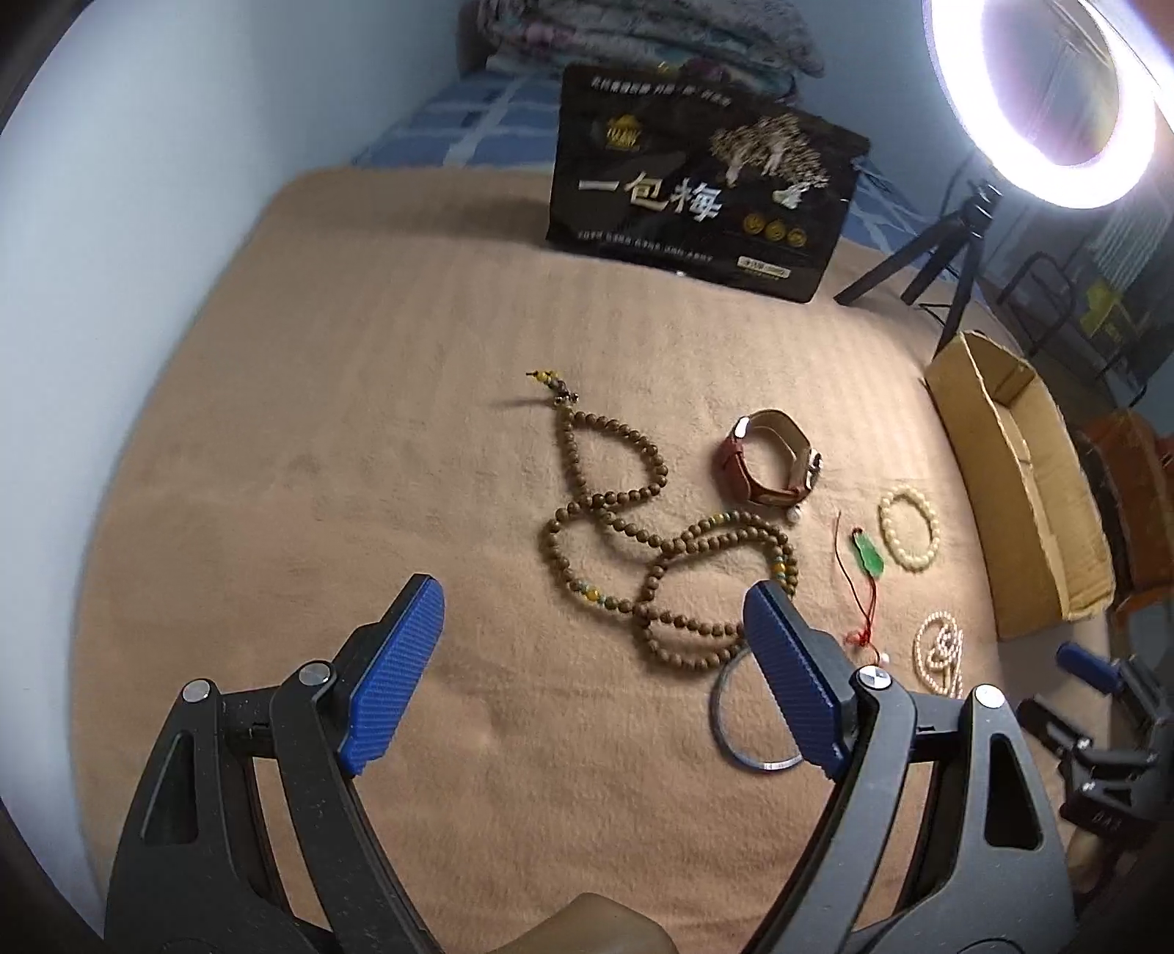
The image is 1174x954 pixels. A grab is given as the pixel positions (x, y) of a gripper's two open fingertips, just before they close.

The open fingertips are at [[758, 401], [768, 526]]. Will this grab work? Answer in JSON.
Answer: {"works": true}

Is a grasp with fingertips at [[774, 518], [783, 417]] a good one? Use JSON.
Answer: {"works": true}

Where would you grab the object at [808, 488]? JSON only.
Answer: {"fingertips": [[721, 415], [815, 511]]}

